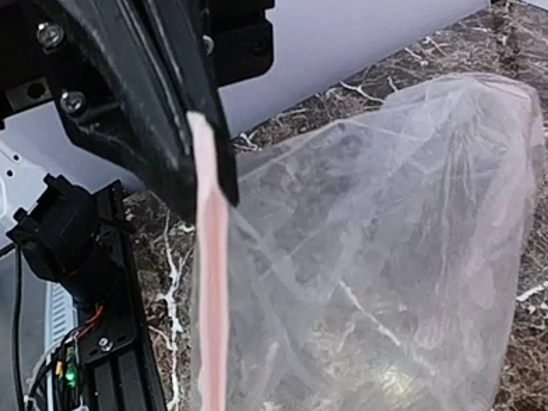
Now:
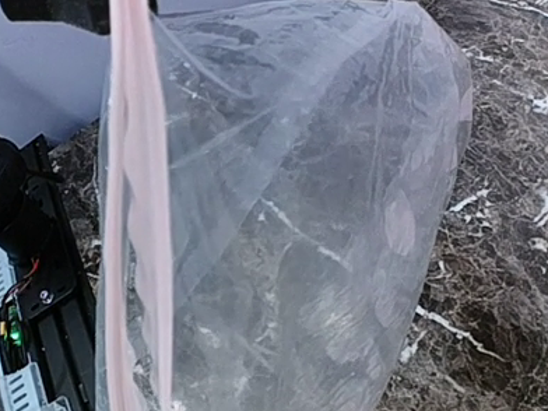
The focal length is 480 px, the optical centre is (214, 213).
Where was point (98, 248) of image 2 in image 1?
[162, 302]
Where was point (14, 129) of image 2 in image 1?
[91, 172]
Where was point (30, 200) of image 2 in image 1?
[99, 246]
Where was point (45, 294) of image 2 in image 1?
[105, 341]
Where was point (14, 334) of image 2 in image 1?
[69, 375]
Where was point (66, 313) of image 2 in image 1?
[123, 363]
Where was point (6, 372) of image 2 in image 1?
out of view
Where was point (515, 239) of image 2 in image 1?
out of view
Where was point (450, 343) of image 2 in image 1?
out of view
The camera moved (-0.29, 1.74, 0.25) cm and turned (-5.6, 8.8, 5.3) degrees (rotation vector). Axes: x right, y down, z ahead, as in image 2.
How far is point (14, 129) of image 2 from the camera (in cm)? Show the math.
In image 1: (91, 172)
Lens distortion: too large to triangulate
Depth ≈ 63.5 cm
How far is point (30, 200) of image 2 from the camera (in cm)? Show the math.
In image 1: (99, 246)
Lens distortion: too large to triangulate
Depth ≈ 47.4 cm
